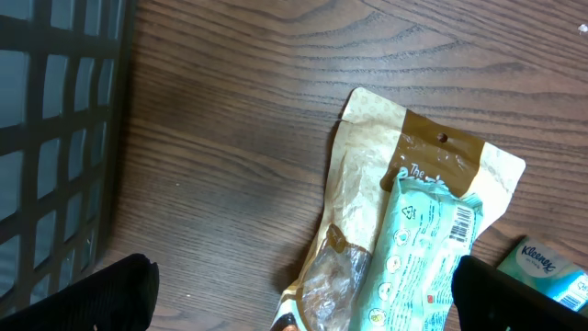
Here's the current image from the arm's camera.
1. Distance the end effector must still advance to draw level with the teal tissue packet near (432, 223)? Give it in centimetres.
9.6 cm.
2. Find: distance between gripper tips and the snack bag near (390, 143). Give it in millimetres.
146 mm.
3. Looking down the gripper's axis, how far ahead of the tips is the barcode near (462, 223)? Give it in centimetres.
10.2 cm.
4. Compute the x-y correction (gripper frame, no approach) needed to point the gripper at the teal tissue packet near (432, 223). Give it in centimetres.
Right by 9.5 cm and down by 5.4 cm.
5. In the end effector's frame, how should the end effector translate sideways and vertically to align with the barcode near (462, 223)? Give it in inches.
Right by 4.7 in and down by 2.3 in.
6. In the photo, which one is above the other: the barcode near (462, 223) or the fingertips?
The barcode near (462, 223).
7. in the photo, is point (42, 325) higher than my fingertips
No.
